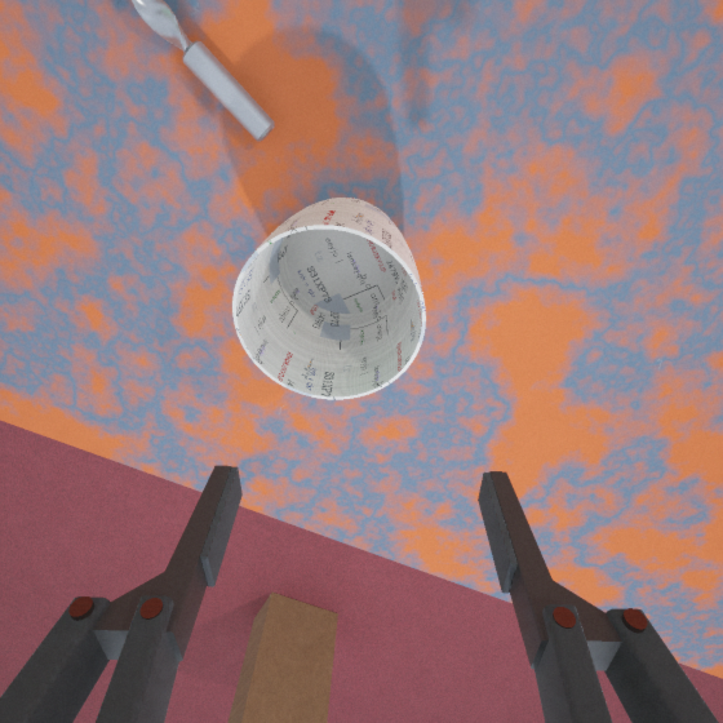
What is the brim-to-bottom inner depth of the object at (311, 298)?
~0.064 m
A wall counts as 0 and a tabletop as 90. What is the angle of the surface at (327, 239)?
~90 deg
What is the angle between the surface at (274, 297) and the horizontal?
~83 deg
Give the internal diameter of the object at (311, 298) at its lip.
~0.068 m
